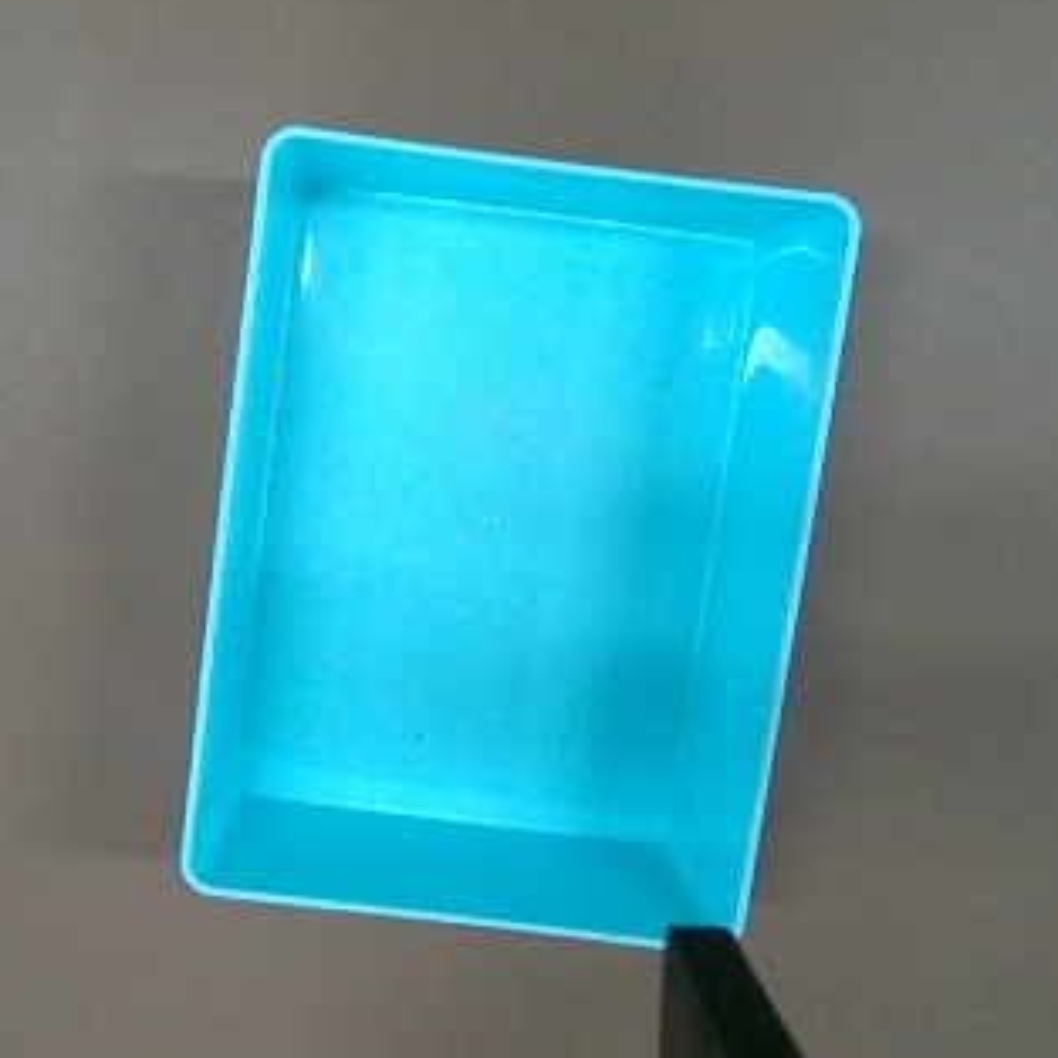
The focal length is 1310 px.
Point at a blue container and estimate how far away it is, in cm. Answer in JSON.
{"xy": [518, 529], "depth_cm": 63.8}
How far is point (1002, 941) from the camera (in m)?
0.662
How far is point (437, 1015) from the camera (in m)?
0.667
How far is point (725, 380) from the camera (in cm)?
63.0
